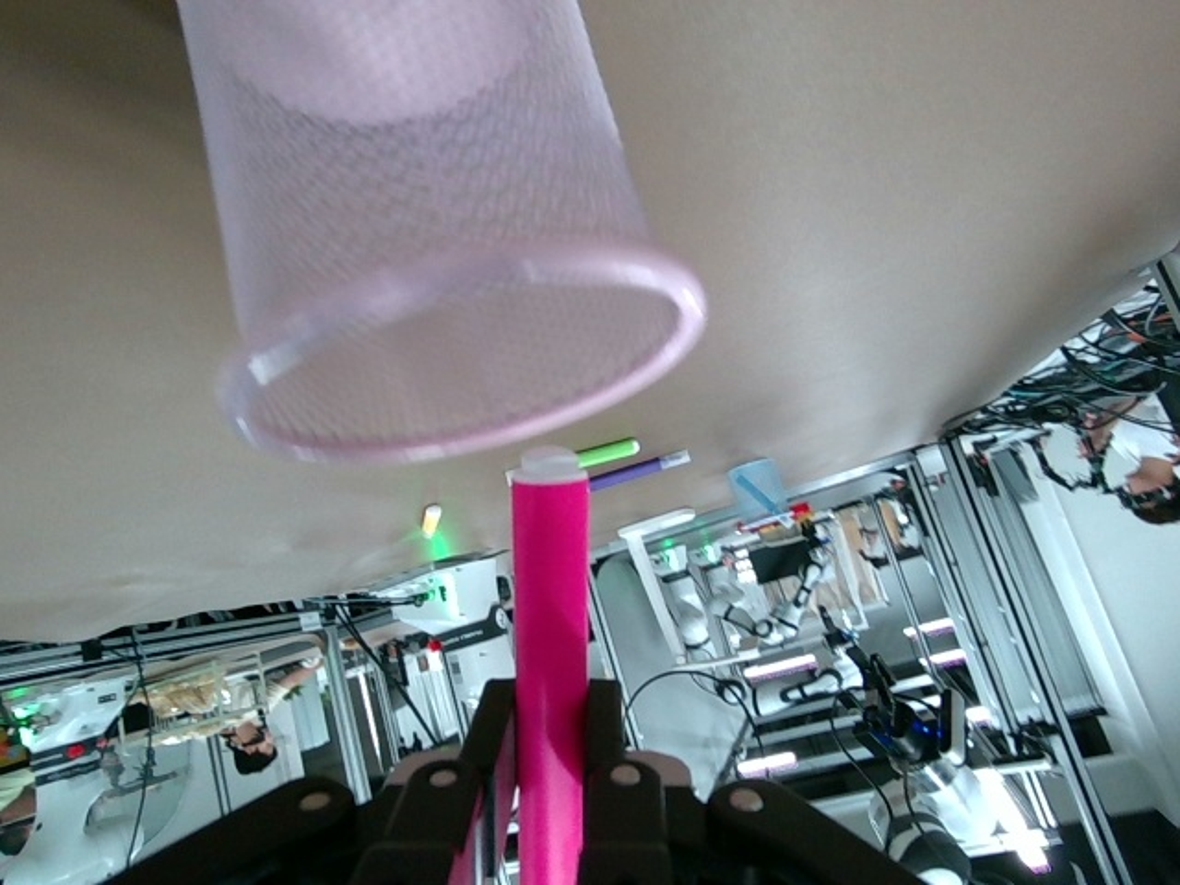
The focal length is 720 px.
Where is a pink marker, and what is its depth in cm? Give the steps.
Position in the image: (550, 489)
Endpoints: (517, 665), (587, 665)
Size in the image = 587 - 517 = 70 px
True size ~ 1.4 cm
Depth = focal length * true size / size in the image = 720 * 1.4 / 70 = 14.4 cm
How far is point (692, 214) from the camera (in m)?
0.294
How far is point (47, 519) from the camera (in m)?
0.430
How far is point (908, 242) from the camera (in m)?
0.400
